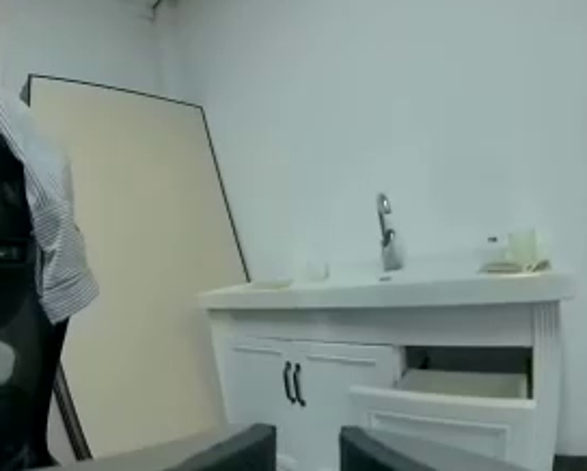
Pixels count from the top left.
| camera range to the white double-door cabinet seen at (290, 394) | 84.8 cm |
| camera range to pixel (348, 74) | 119.9 cm |
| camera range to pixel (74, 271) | 36.9 cm |
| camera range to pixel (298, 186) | 137.2 cm |
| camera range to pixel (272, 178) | 145.8 cm |
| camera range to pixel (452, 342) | 58.8 cm |
